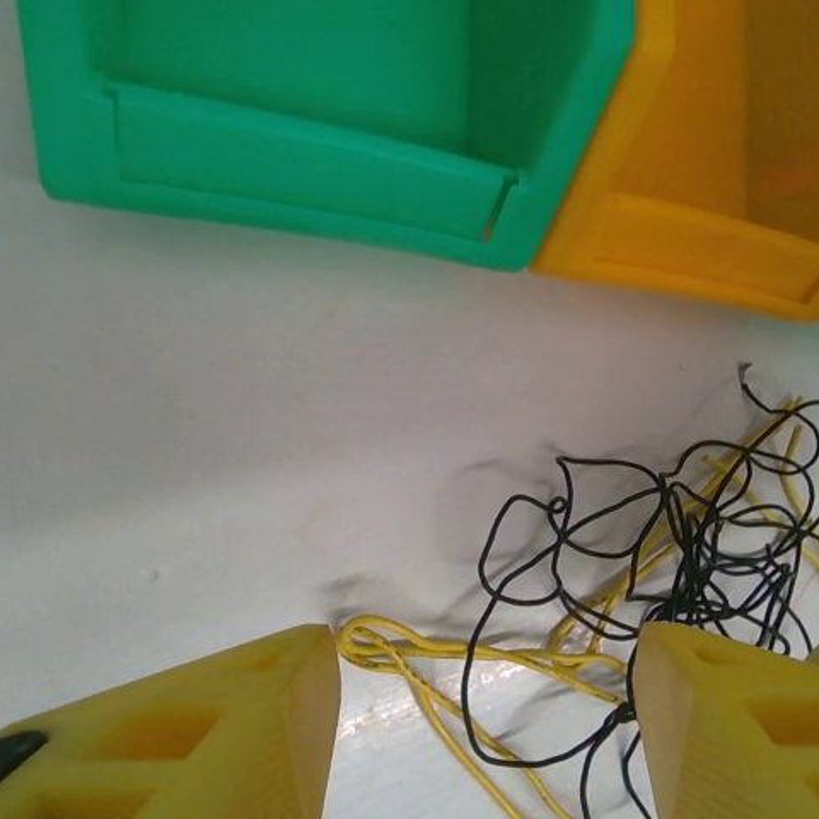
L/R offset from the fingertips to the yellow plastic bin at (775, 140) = 0.111 m right.
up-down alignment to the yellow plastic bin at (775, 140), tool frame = 0.054 m up.
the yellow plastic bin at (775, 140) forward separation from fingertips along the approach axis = 0.204 m.
